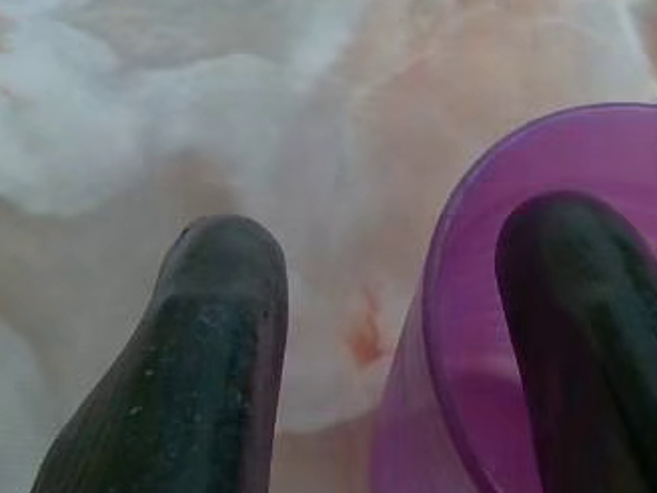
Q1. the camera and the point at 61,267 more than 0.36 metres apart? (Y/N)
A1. N.

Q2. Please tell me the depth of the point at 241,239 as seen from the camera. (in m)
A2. 0.093 metres.

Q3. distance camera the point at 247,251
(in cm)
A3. 9.0 centimetres.

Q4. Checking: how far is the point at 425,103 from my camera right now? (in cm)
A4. 22.3 centimetres.

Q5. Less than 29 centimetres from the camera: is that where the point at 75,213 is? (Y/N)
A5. Y.

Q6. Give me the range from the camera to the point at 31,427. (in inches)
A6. 6.5 inches.

